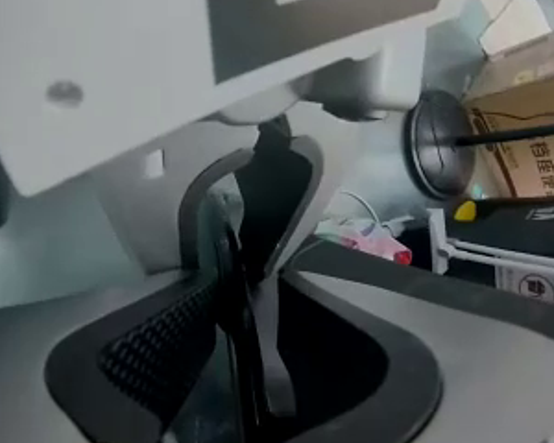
- checking depth order, point (431,264) or point (106,277) nearer the camera?
- Point (106,277).
- Guess how far point (506,178) is from the lens. No need to be exact.
- 1046mm.
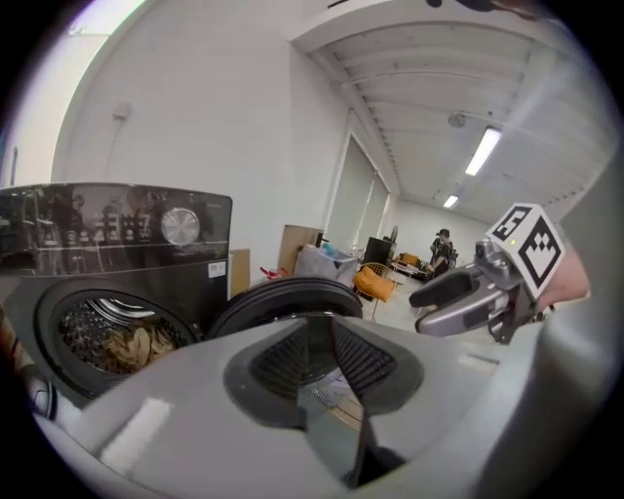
- checking depth order, point (343,205) or point (371,187) nearer the camera?
- Point (343,205).
- Guess how far point (296,129) is from the lens. No need to be exact.
- 1052mm.
